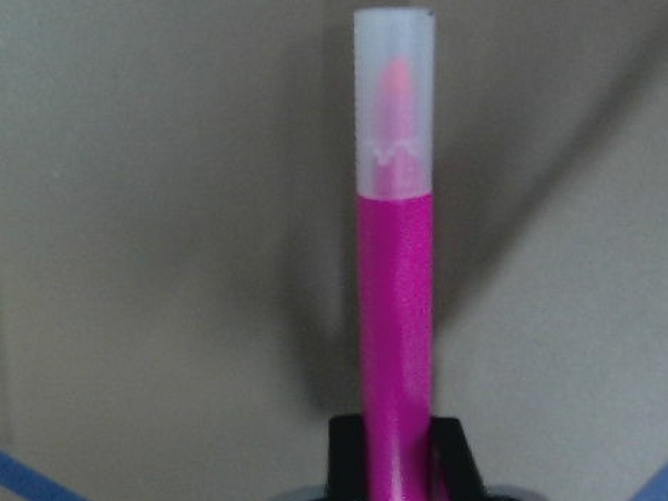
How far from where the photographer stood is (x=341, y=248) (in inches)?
5.98

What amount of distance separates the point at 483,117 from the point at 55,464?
0.461 ft

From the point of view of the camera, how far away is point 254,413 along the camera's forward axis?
169 millimetres

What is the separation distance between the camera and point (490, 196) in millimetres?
145

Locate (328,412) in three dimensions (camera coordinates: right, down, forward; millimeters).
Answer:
(-1, 40, 167)

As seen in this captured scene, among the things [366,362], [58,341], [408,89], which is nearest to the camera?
[408,89]

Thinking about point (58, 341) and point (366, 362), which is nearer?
point (366, 362)

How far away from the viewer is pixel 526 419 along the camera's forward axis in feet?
0.533

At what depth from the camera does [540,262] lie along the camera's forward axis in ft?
0.488

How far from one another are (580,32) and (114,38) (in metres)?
0.096

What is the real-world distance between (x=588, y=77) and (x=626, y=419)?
0.082 m

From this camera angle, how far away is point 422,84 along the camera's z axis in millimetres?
127

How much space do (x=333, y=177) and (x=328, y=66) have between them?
24 mm

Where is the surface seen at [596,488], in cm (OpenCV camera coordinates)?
(6.5, 5.9, 16.7)

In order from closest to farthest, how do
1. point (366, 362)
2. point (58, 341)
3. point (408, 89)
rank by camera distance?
point (408, 89) < point (366, 362) < point (58, 341)

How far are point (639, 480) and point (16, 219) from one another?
162 mm

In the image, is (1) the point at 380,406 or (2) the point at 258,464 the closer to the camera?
(1) the point at 380,406

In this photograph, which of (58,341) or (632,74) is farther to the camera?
(58,341)

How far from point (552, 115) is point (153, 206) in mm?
90

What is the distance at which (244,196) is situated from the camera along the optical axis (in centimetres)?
15.0

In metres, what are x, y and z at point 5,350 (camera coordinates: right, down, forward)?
(-0.082, 0.025, 0.170)

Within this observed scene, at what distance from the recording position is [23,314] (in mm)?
166

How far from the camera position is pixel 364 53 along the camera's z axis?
12.6 cm
